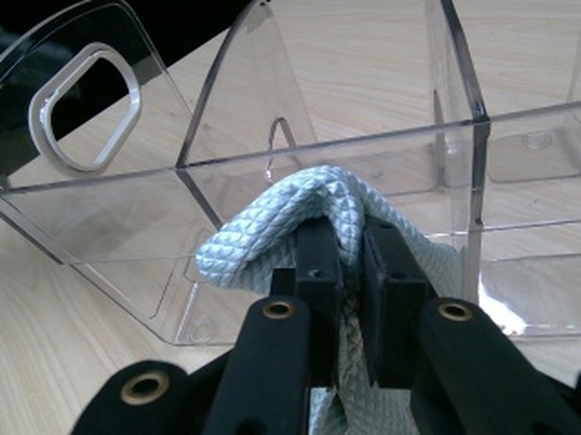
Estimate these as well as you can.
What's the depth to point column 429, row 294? About 7.1 cm from the camera.
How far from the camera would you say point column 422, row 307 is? I'd say 6.8 cm.
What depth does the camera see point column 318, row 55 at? About 41.9 cm from the camera.
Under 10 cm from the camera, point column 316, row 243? Yes.
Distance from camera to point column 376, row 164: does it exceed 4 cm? Yes.
